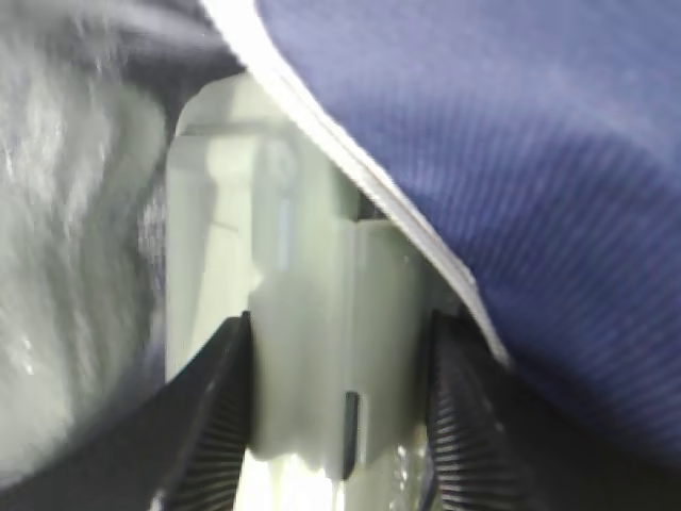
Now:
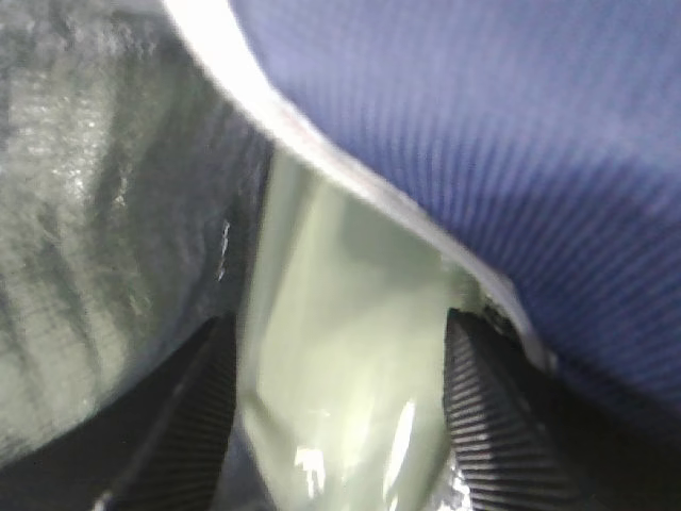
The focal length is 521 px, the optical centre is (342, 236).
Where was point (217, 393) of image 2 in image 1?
on the gripper
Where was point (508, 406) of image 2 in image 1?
on the gripper
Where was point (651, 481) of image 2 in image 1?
on the gripper
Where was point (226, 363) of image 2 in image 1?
on the gripper
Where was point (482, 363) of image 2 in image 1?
on the gripper
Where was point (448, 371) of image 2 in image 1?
on the gripper
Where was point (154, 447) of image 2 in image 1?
on the gripper
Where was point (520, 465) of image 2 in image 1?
on the gripper
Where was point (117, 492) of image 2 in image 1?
on the gripper
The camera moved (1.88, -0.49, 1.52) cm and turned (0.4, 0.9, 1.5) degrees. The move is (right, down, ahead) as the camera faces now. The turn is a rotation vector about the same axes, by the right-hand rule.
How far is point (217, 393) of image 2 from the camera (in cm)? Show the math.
Match in image 1: it moves with the camera, so can't triangulate
Depth ≈ 10.0 cm
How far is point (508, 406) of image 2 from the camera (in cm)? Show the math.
Match in image 1: it moves with the camera, so can't triangulate
Depth ≈ 8.1 cm
